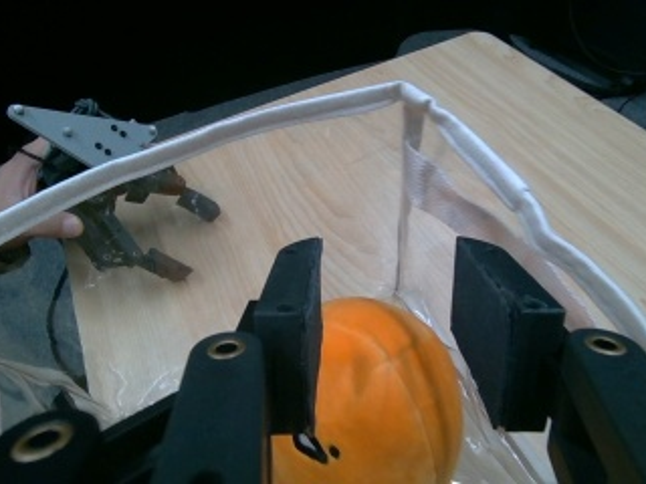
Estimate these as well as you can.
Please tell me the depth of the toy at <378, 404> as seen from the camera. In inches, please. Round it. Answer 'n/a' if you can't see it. 7 in
